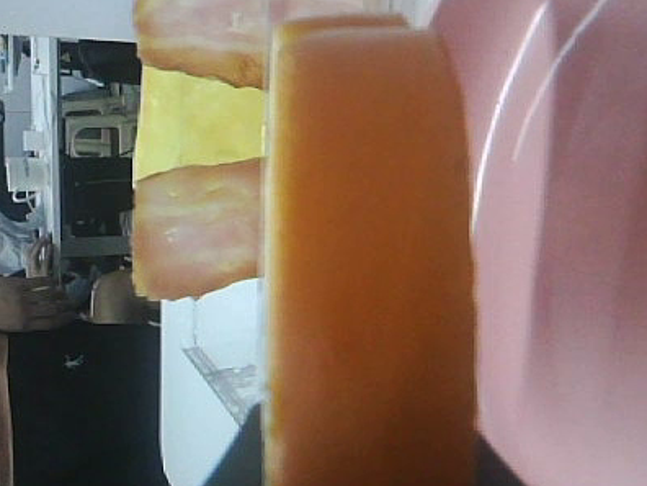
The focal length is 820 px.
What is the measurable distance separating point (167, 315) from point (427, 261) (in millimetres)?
652

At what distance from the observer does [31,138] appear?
2.14 m

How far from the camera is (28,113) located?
7.524 feet

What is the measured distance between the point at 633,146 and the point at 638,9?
1.18 inches

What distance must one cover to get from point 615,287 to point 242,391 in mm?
199

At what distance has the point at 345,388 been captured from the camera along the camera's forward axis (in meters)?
0.07

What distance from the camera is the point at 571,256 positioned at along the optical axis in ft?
0.66

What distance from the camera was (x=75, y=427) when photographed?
51.13 inches

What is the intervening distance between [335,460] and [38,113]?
87.61 inches

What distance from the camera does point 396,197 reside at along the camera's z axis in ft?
0.25

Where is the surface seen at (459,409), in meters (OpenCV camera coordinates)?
(0.013, 0.016, 0.077)

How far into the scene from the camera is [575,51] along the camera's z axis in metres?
0.20

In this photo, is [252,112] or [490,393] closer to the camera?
[490,393]

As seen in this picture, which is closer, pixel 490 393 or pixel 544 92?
pixel 544 92

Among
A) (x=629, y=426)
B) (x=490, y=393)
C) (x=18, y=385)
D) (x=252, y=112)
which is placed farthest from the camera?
(x=18, y=385)

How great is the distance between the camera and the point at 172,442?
2.301 ft

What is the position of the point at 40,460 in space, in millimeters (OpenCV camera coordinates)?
(-435, 334, 1271)

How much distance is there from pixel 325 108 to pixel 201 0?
0.21 m

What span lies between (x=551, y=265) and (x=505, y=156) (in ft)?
0.11

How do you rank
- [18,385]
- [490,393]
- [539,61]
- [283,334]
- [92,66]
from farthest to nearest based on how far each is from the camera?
1. [92,66]
2. [18,385]
3. [490,393]
4. [539,61]
5. [283,334]

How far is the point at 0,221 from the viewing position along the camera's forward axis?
2.36 m

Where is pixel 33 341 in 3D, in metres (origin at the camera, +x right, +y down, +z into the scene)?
(-0.461, 0.156, 1.314)

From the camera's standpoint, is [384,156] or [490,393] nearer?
[384,156]
